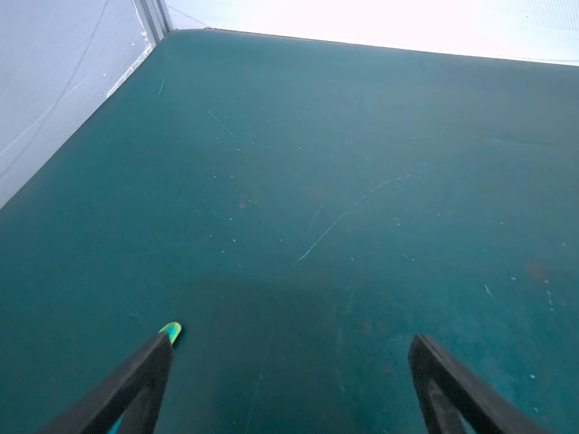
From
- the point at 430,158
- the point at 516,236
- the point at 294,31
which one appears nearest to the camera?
the point at 516,236

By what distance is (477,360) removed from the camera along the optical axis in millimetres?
137

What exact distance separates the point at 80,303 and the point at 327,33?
0.421 metres

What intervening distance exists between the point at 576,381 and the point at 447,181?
13.6cm

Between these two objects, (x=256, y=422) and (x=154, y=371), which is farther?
(x=256, y=422)

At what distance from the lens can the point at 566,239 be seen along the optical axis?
17.5 centimetres

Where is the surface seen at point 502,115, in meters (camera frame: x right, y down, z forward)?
(0.224, -0.100, 0.254)

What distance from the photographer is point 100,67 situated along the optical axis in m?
0.343

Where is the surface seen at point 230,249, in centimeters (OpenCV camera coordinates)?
(-4.2, 2.1, 17.7)

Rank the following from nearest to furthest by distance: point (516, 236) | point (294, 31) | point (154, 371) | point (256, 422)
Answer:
point (154, 371)
point (256, 422)
point (516, 236)
point (294, 31)

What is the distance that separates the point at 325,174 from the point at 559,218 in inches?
7.14

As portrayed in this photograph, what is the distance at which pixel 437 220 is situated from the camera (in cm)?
18.6

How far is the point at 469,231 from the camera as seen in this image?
0.593 ft

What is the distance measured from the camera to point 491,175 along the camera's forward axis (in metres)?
0.210

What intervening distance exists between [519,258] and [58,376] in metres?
0.294

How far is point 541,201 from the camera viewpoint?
0.194 meters

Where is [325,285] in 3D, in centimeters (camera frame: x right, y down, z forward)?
(2.3, 4.2, 16.2)

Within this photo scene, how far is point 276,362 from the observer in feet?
0.457

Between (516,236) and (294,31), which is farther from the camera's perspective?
(294,31)

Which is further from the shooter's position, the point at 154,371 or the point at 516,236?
the point at 516,236

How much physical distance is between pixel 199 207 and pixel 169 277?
0.182ft

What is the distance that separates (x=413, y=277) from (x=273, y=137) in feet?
0.548

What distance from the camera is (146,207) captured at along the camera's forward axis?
0.199 meters
